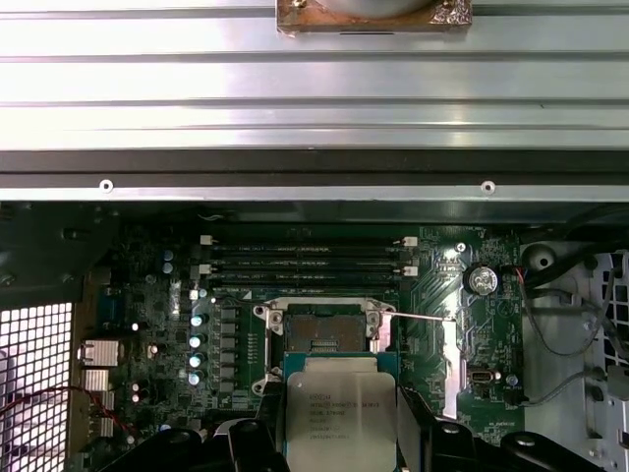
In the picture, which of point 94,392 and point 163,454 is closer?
point 163,454

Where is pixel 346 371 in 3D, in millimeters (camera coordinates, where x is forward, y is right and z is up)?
(152, 13, -51)

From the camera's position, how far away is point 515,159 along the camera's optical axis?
5.34 inches

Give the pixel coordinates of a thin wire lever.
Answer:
(423, 317)

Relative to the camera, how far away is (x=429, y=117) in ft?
1.039

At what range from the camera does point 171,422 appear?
0.277m

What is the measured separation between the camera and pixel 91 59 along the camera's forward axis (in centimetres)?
32.9

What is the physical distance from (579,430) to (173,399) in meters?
0.300

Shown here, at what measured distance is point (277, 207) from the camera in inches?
10.42

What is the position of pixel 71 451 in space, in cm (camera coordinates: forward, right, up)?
(24.8, -15.6, -13.5)

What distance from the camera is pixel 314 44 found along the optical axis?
1.058 feet

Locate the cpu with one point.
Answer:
(339,414)

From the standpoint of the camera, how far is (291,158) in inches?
5.42

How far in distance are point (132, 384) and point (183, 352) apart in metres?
0.044

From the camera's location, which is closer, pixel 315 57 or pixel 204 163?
pixel 204 163

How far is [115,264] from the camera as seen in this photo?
282 millimetres

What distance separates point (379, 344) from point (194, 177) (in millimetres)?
185

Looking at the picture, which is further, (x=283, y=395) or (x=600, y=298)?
(x=600, y=298)

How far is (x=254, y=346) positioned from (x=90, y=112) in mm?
240
